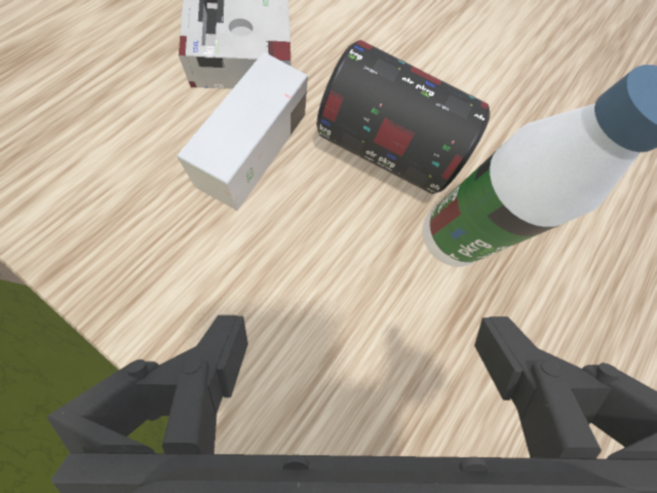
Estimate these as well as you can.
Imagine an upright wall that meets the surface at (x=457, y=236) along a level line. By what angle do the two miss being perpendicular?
90°
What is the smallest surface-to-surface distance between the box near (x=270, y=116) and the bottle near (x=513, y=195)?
13 centimeters
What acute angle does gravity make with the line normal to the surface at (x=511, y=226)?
90°
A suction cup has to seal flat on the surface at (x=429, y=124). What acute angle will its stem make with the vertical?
32°
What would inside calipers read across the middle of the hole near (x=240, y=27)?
2 centimeters
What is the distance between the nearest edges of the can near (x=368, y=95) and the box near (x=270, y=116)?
2 centimeters
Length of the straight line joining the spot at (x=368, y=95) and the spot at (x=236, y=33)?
14 centimeters
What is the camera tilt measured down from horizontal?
72°
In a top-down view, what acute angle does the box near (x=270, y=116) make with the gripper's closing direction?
62°
